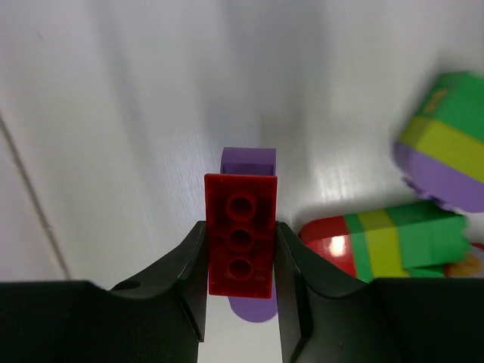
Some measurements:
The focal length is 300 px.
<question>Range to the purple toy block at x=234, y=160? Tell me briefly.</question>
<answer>Approximately 6.7 inches.</answer>
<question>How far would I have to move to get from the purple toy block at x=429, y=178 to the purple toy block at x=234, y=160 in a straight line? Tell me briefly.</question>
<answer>Looks like 4.6 inches.</answer>
